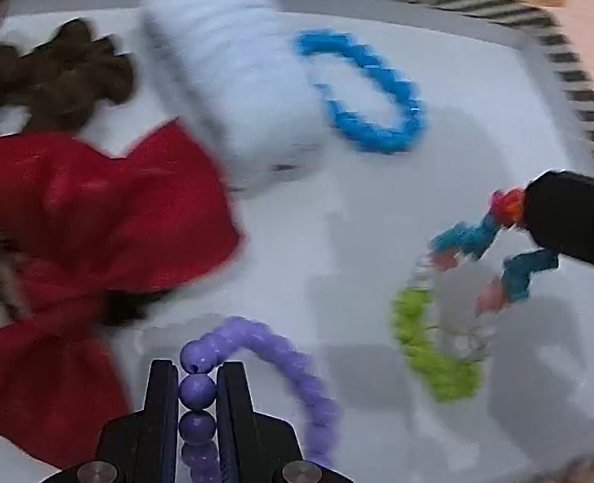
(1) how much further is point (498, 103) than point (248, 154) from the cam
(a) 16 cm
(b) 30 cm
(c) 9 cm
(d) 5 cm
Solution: (c)
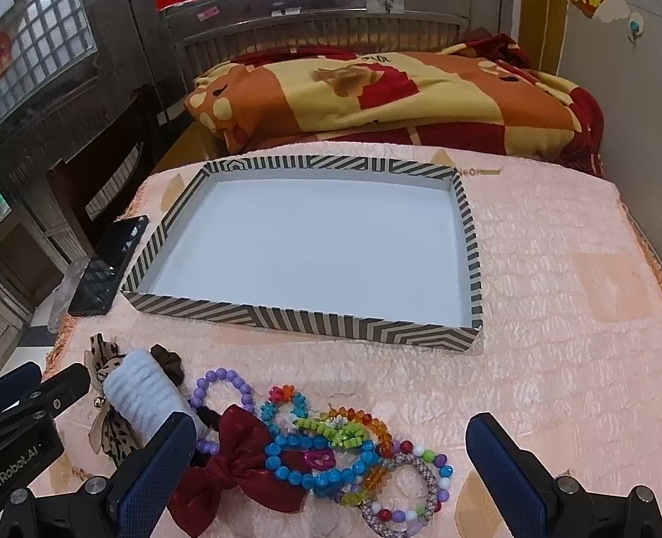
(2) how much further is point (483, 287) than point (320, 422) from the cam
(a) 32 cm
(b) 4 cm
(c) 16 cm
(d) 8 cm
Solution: (d)
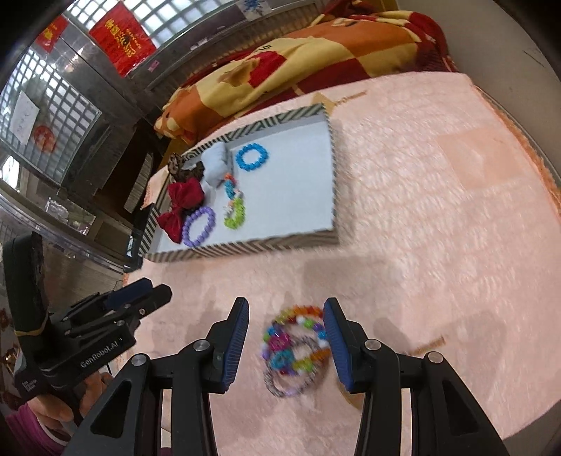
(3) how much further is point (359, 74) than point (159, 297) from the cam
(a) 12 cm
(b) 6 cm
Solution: (a)
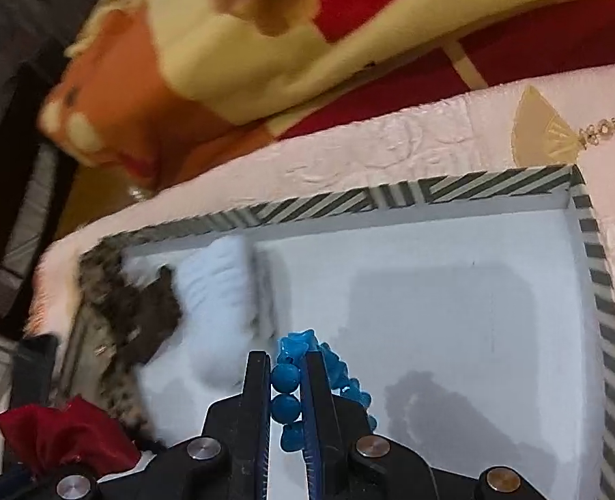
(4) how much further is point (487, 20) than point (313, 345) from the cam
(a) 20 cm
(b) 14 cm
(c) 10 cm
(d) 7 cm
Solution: (d)
